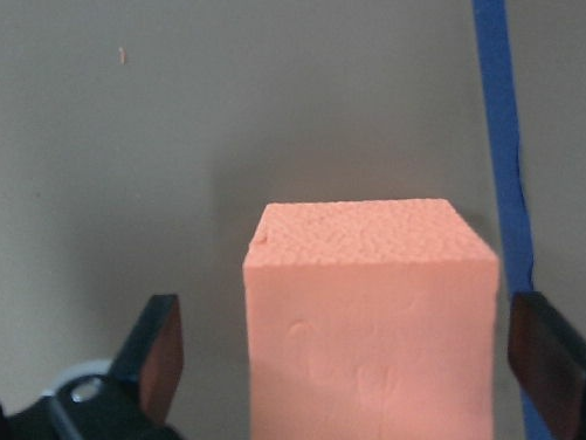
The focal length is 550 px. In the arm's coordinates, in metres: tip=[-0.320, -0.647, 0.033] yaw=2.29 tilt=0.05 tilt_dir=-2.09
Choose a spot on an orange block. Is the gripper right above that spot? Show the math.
Orange block: at (371, 294)
Spot straight below the gripper: (343, 309)
Error right in the image ≈ 0.006 m
Error up in the image ≈ 0.016 m
Image right, in the arm's axes = (cos(yaw), sin(yaw)) = (cos(2.29), sin(2.29)) = (-0.659, 0.752)
Image up, in the arm's axes = (-sin(yaw), cos(yaw)) = (-0.752, -0.659)
Move = error right · image right + error up · image up = 0.006 · (-0.659, 0.752) + 0.016 · (-0.752, -0.659) = (-0.016, -0.006) m
New position = tip + move = (-0.320, -0.647) + (-0.016, -0.006) = (-0.336, -0.653) m
Distance to move = √((-0.016)² + (-0.006)²) = 0.017 m
Lined up (within 0.02 m)? 0.017 < 0.02, so yes
